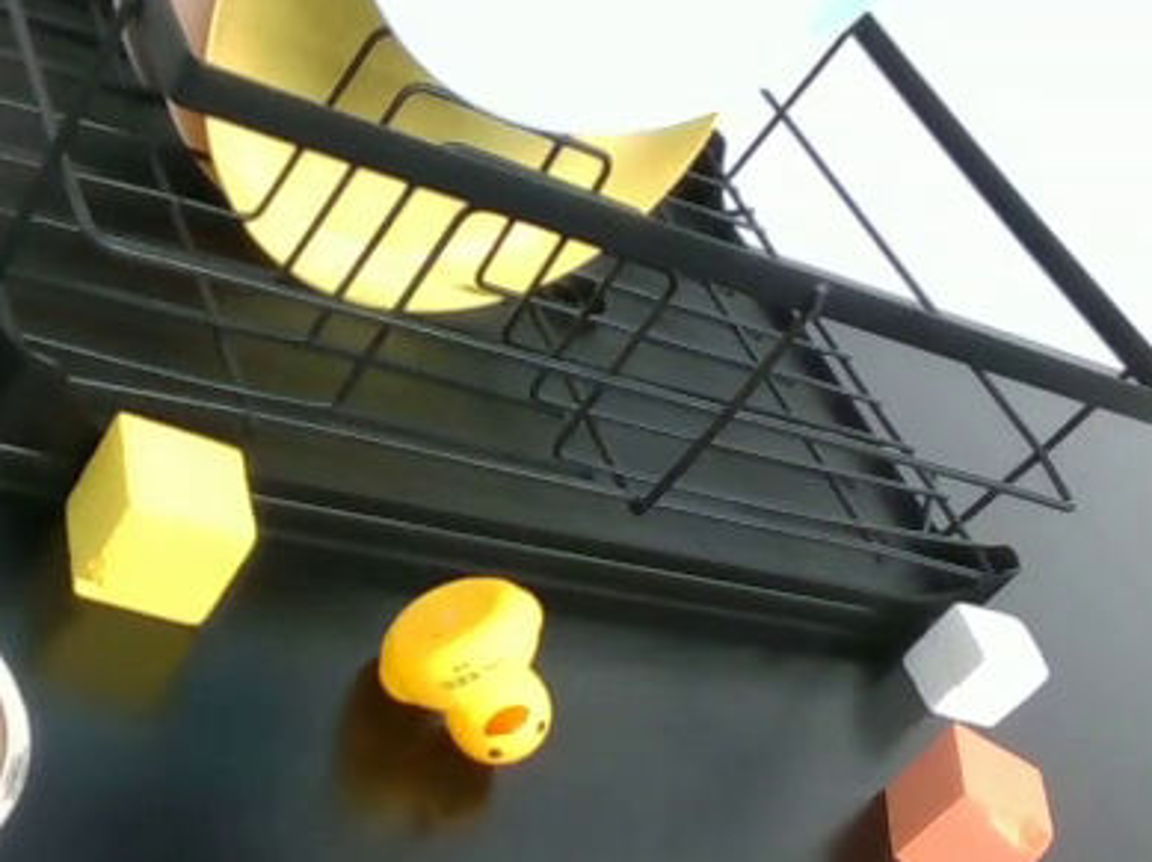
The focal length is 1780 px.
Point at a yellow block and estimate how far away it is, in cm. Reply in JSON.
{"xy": [161, 528], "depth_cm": 45.1}
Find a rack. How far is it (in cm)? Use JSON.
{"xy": [655, 431], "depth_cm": 65.7}
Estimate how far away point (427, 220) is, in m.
0.603
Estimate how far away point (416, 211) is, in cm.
59.9
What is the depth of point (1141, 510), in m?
0.953
